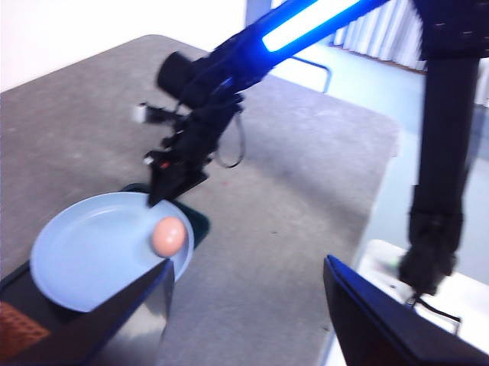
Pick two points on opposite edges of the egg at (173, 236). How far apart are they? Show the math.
Actual size ≈ 4.8 cm
Endpoints: (152, 236), (186, 236)
Apparent size = 186 − 152 = 34 px
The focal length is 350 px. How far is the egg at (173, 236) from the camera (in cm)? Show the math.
Distance = focal length × actual size / apparent size = 350 × 4.8 / 34 = 49.4 cm
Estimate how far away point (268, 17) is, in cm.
38.8
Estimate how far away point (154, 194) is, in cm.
53.1
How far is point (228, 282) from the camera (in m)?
0.49
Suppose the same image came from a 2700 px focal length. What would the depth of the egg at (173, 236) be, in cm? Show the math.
Distance = focal length × actual size / apparent size = 2700 × 4.8 / 34 = 381.2 cm
